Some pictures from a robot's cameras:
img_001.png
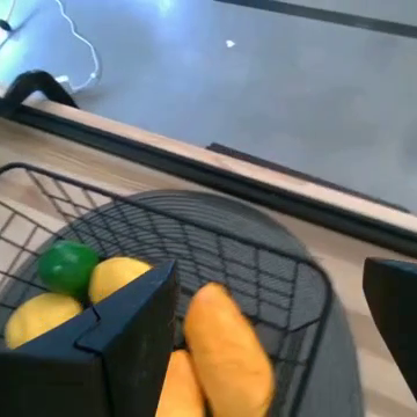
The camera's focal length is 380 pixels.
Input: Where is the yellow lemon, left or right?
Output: left
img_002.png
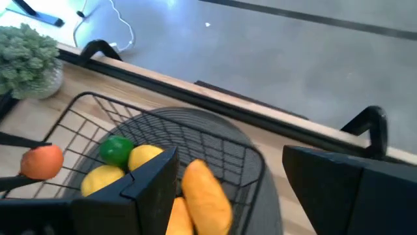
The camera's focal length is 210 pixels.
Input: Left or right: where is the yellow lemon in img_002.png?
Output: left
